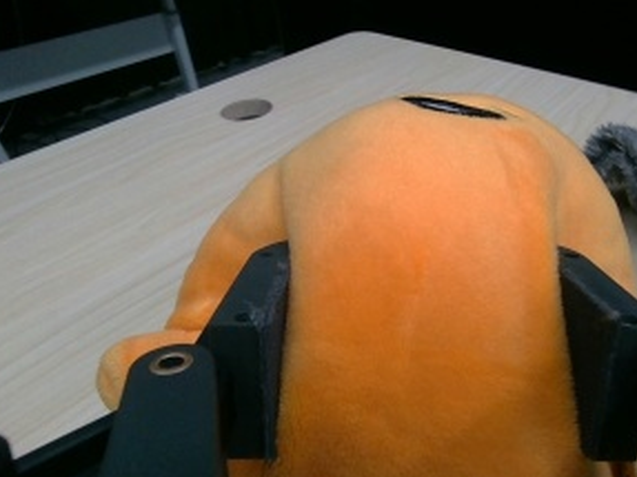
The distance between the lens and point (x=431, y=389) is 3.0 inches.
The distance between the lens and point (x=96, y=61) is 76.0 inches.
The distance between the lens and point (x=25, y=61) is 70.9 inches.
The distance between the lens and point (x=613, y=291) is 2.9 inches.
The distance between the lens and point (x=600, y=440) is 2.7 inches.
